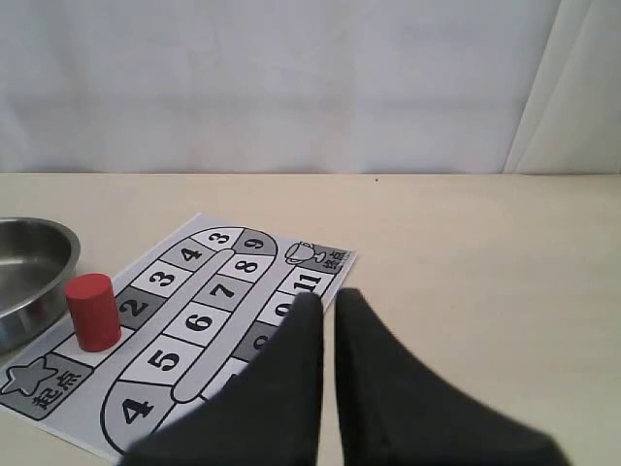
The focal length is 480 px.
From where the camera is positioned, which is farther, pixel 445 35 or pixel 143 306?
pixel 445 35

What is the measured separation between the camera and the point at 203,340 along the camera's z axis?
0.406 metres

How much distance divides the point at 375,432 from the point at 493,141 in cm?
70.3

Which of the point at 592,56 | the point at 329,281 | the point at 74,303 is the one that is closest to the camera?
the point at 74,303

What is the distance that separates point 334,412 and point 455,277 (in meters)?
0.212

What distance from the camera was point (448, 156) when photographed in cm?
70.8

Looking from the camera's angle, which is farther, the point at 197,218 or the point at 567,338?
the point at 197,218

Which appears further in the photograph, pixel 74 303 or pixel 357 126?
pixel 357 126

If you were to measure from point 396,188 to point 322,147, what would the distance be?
121mm

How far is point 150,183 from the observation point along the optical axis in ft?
2.203

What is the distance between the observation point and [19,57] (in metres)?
0.606

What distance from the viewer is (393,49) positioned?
621mm

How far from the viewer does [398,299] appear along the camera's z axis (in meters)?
0.459

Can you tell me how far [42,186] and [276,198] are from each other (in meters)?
0.318

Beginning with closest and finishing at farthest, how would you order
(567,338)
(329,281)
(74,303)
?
(74,303)
(567,338)
(329,281)

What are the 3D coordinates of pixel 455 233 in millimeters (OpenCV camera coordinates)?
(174, 22, 570)

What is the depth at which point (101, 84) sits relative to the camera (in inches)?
24.75

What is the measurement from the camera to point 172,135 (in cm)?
67.1

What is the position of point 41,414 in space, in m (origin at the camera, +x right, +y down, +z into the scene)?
(-0.189, 0.140, 0.340)

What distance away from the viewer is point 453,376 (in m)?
0.377

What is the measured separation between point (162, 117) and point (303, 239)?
273 millimetres

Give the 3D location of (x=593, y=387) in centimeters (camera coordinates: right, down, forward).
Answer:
(21.8, 13.3, 37.0)

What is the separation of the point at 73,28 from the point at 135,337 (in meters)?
0.404
